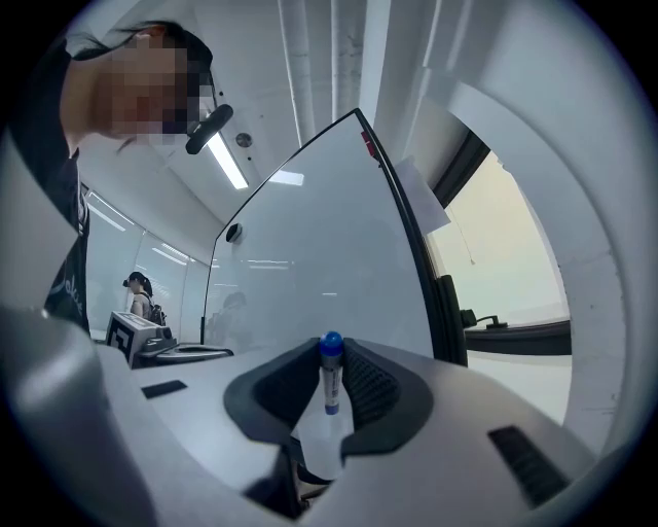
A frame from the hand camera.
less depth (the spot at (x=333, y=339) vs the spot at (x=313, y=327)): The spot at (x=333, y=339).
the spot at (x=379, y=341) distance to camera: 21 cm.
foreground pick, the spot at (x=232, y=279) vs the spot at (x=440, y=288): The spot at (x=440, y=288).
